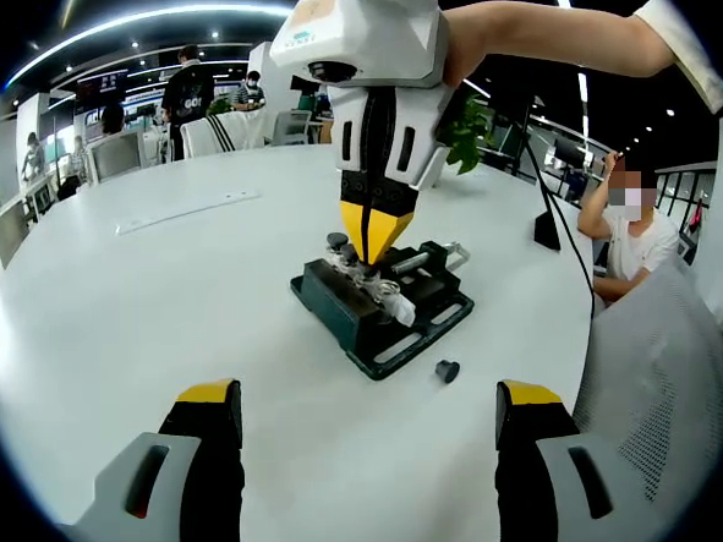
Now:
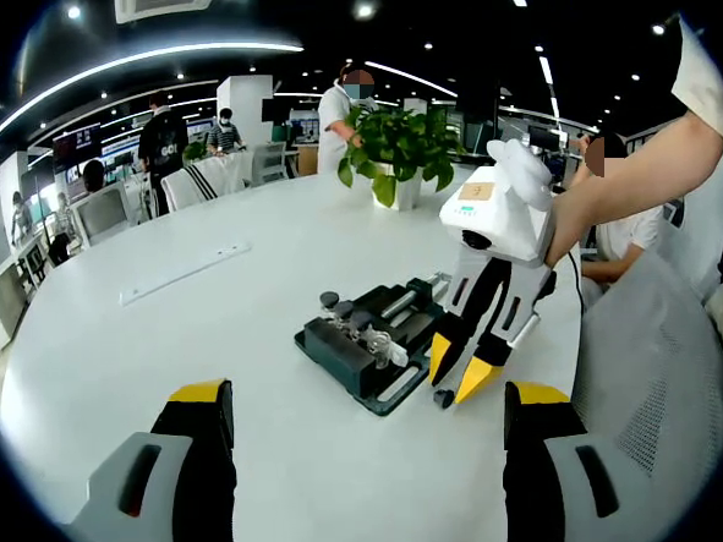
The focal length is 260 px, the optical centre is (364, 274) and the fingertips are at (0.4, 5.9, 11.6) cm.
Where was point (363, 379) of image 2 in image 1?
[362, 333]
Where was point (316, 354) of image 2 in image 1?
[312, 300]
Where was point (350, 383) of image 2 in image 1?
[345, 336]
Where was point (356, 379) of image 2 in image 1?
[353, 331]
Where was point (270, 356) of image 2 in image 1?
[264, 299]
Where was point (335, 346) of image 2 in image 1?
[336, 290]
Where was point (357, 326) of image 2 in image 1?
[364, 271]
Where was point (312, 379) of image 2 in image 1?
[305, 329]
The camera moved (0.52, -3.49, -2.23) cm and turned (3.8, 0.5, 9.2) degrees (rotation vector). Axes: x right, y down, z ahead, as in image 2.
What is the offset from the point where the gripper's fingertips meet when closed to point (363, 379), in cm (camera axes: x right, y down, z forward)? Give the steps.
Same point in image 1: (362, 333)
Lens distortion: too large to triangulate
Depth by eye ≈ 20.5 cm
Right of the camera ≈ 0.0 cm
Down from the camera ≈ 8.8 cm
Offset = (right, down, depth) − fingertips = (0.0, 8.8, 20.5) − (0.4, 5.9, 11.6) = (-0.4, 2.9, 8.9) cm
Is that point where the fingertips would close? no
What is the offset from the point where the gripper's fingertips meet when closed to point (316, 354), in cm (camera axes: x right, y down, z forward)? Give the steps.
Same point in image 1: (312, 300)
Lens distortion: too large to triangulate
Depth by eye ≈ 24.5 cm
Right of the camera ≈ -4.7 cm
Down from the camera ≈ 7.9 cm
Offset = (right, down, depth) − fingertips = (-4.7, 7.9, 24.5) − (0.4, 5.9, 11.6) = (-5.1, 2.0, 12.9) cm
Is that point where the fingertips would close? no
